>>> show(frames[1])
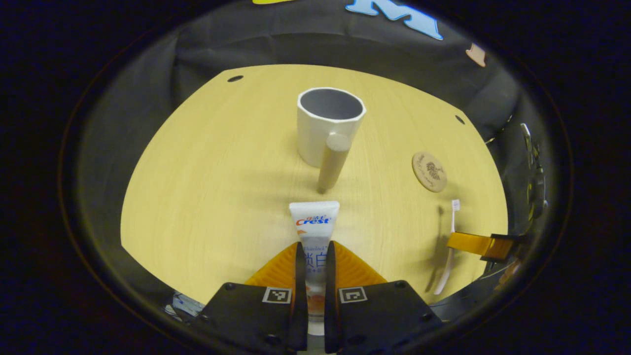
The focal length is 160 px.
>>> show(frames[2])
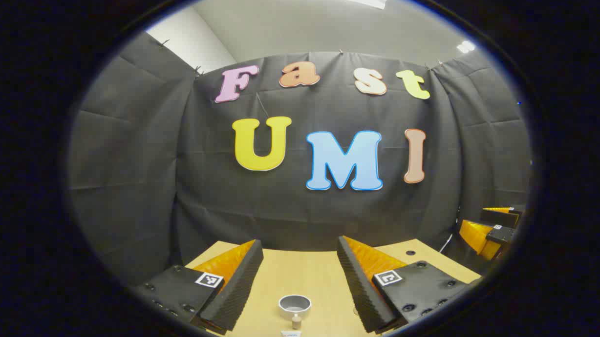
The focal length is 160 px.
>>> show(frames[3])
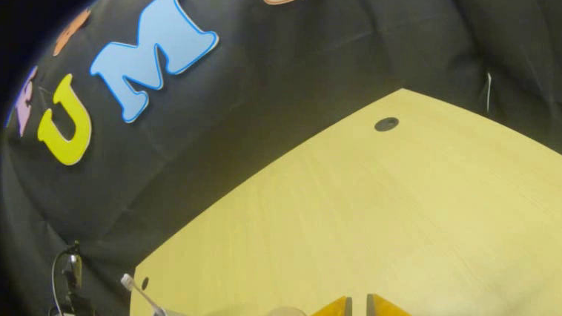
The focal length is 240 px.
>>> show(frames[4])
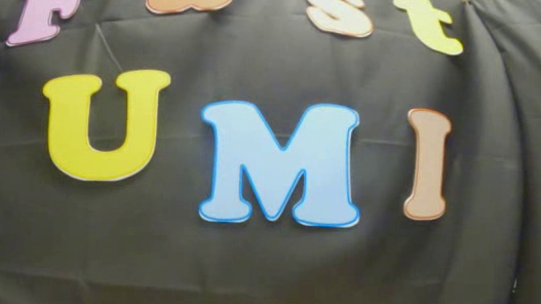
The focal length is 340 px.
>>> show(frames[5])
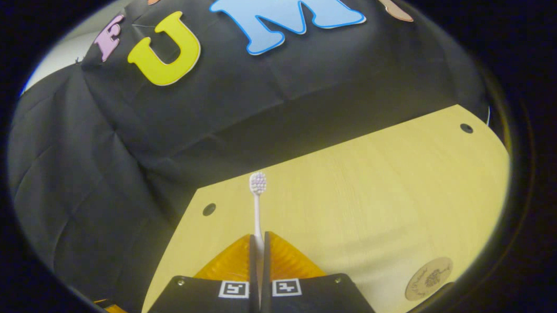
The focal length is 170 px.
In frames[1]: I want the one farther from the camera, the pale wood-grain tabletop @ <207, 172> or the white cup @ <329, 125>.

pale wood-grain tabletop

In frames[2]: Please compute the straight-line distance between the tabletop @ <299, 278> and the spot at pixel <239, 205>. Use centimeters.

54.6

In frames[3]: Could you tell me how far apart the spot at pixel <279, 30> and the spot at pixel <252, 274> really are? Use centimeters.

57.1

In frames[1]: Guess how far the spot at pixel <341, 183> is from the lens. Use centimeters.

23.4

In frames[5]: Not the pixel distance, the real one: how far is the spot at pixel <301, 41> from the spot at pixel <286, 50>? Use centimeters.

5.4

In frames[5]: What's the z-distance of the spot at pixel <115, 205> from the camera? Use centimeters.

51.4

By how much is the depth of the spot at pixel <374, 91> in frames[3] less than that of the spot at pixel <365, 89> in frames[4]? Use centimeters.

24.8

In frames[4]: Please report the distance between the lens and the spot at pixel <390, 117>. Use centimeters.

81.9

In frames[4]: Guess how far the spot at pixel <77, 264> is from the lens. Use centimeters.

66.7

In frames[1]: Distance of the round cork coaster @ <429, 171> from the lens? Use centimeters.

25.0

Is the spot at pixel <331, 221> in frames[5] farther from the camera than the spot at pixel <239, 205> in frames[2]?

No.

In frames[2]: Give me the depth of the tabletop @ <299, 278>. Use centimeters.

48.5

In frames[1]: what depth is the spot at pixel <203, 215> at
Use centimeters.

19.6

